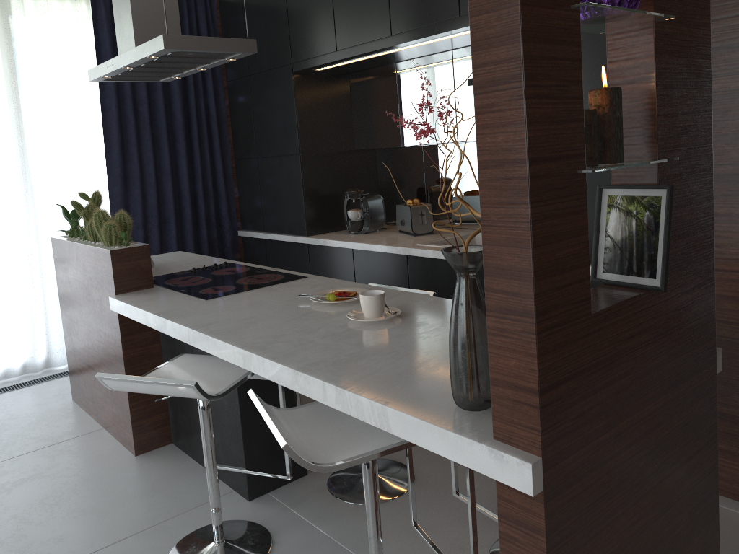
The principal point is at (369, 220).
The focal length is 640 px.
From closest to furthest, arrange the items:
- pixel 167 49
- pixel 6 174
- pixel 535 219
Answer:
pixel 535 219 → pixel 167 49 → pixel 6 174

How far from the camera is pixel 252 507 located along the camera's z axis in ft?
7.97

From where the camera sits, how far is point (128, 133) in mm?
4548

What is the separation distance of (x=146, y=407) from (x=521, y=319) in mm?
2361

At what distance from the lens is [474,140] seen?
3.73m

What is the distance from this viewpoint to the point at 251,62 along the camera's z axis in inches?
182

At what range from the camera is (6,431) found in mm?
3334

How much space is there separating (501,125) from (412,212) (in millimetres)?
2850

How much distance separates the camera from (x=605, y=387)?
1.25 metres

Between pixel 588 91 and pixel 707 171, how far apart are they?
47cm

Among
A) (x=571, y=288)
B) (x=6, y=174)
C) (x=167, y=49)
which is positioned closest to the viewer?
(x=571, y=288)

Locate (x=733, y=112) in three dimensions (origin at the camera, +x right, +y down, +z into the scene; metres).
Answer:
(1.19, -0.35, 2.08)

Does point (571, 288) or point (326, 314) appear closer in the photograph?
point (571, 288)

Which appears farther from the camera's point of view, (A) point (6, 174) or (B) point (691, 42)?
(A) point (6, 174)

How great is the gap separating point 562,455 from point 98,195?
9.30 feet

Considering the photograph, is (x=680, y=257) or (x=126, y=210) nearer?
(x=680, y=257)

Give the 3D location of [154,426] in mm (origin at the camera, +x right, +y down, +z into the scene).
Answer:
(-1005, 968, 2985)

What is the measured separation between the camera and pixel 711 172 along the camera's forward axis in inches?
59.9

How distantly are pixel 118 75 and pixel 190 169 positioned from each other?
1.64 metres

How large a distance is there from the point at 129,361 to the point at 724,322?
7.98ft

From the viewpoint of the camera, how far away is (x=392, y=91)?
13.8 feet

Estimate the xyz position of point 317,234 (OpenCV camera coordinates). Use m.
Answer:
(-0.36, 0.10, 4.41)

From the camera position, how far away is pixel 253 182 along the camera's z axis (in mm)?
4823
